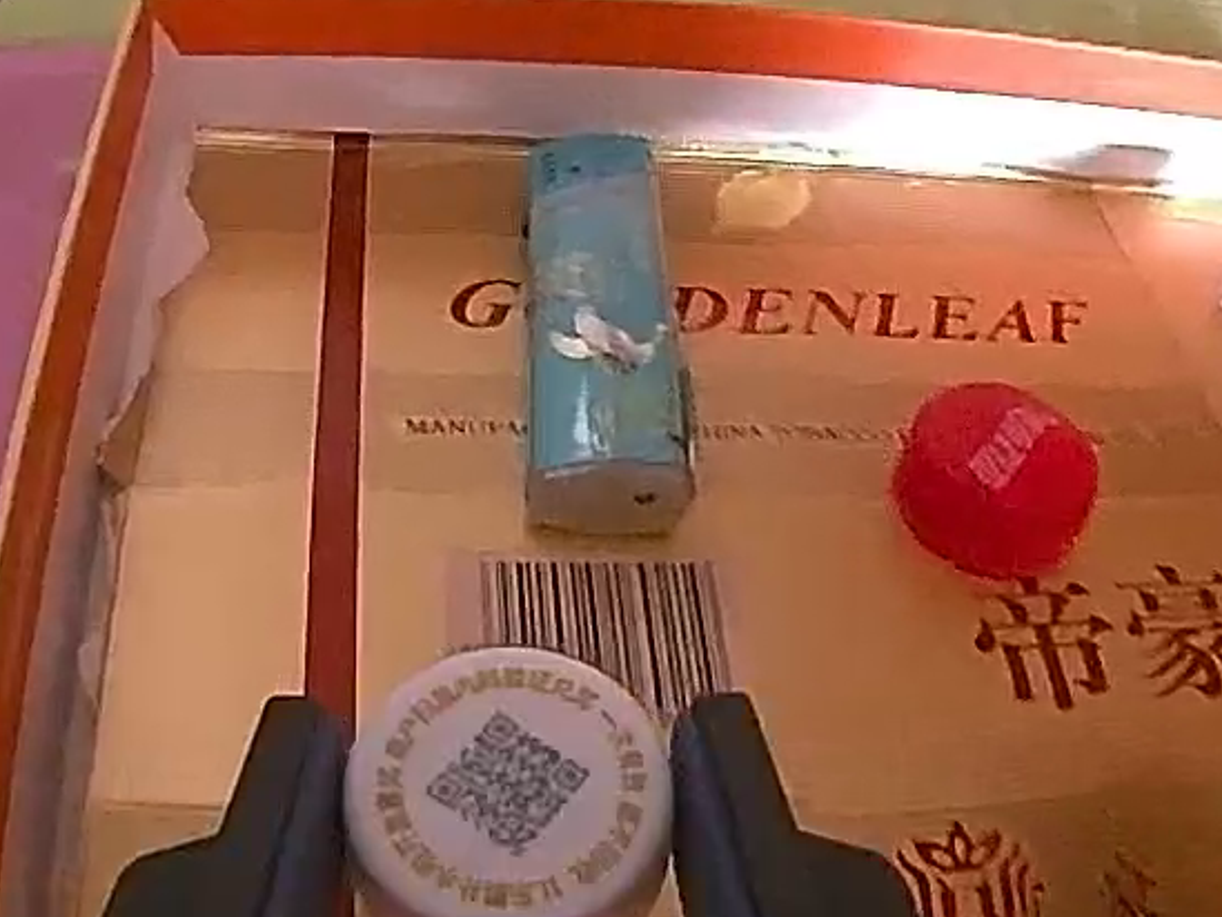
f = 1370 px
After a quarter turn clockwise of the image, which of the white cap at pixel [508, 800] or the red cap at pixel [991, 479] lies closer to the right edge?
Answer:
the red cap
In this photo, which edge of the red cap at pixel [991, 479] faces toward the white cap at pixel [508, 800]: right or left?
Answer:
left
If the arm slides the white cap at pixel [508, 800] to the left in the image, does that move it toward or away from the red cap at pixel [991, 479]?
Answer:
away from
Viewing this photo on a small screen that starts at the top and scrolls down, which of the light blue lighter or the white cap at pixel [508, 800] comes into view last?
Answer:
the white cap
